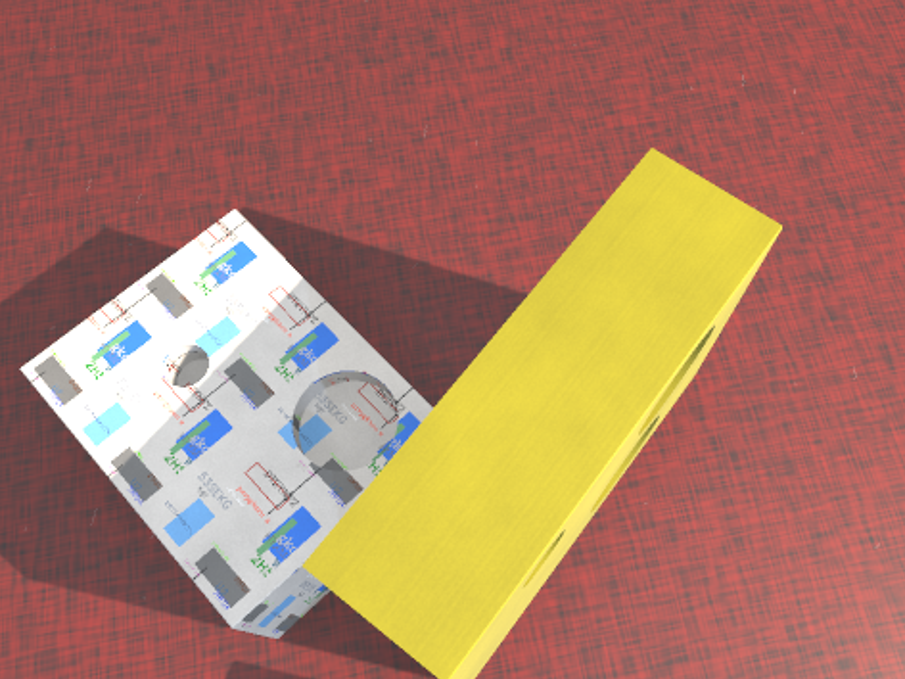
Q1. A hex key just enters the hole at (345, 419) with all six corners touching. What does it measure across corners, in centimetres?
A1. 4.1 centimeters

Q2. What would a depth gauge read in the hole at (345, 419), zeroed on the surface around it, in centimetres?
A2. 1.1 centimeters

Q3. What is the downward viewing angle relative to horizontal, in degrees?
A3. 65 deg

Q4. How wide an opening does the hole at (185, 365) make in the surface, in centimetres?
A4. 1.9 centimeters

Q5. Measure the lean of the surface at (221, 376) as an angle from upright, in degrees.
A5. 90 deg

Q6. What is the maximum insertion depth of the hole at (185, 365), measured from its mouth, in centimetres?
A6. 1.5 centimeters

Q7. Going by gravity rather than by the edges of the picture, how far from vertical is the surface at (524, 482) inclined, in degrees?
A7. 90 deg

